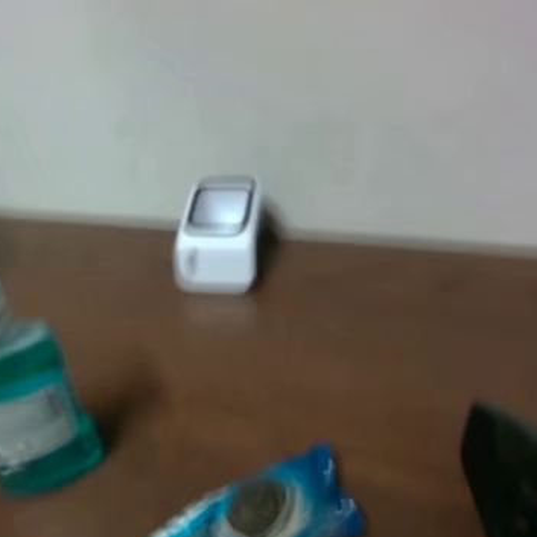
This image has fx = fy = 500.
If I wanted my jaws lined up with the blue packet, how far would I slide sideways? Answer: Right by 0.050 metres.
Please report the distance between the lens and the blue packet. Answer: 0.296 metres.
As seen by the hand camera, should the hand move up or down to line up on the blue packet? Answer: Down.
